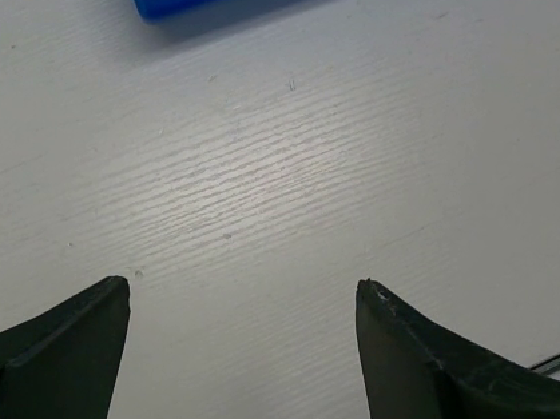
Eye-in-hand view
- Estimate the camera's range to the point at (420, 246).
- It's about 29.9 cm away.
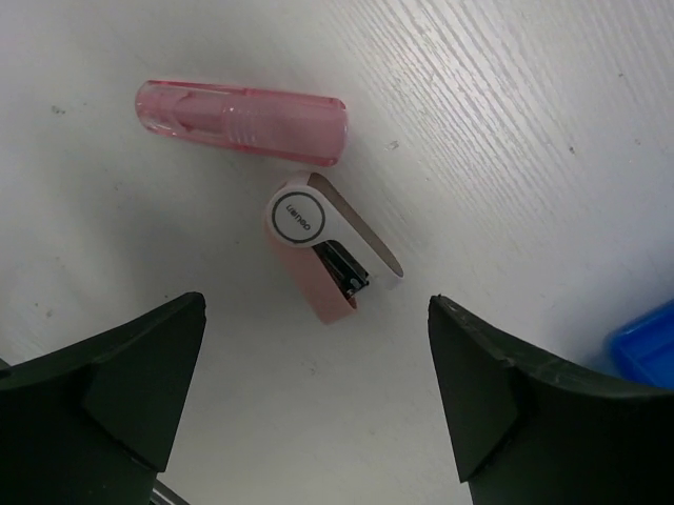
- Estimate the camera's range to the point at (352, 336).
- It's about 20.9 cm away.
